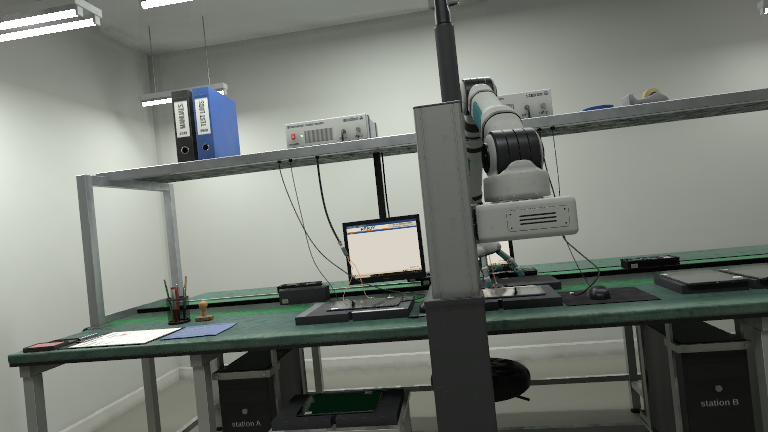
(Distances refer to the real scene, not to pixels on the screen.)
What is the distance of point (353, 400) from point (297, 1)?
271.0cm

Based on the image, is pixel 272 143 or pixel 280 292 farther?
pixel 272 143

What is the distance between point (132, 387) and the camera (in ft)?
11.339

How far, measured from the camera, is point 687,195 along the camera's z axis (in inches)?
135.67

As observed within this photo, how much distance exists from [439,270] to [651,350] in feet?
3.416

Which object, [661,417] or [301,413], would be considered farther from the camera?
[661,417]

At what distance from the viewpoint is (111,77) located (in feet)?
11.722

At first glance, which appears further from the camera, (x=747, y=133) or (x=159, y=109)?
(x=159, y=109)

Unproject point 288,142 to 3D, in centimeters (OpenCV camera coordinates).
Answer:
(-39.3, -30.2, 206.7)

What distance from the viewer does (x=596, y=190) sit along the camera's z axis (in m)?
3.533

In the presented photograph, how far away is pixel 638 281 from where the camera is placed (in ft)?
5.931

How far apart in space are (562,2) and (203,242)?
10.551ft

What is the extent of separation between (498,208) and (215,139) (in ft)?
4.915

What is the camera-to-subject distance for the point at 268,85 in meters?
3.881

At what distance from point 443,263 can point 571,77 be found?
2.995 meters

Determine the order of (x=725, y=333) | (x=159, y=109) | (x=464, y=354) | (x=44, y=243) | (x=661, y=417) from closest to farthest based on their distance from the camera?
(x=464, y=354)
(x=725, y=333)
(x=661, y=417)
(x=44, y=243)
(x=159, y=109)

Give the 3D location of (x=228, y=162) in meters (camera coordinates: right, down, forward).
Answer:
(-0.631, -0.217, 2.042)

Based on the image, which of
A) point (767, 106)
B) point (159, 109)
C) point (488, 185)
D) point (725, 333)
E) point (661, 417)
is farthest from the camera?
point (159, 109)

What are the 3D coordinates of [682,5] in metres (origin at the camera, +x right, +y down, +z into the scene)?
(2.044, -1.442, 3.445)

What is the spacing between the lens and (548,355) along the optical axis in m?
3.572

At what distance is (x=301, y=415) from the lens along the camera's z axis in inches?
59.61

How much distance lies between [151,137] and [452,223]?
360.7 centimetres

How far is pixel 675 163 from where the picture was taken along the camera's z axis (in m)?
3.456
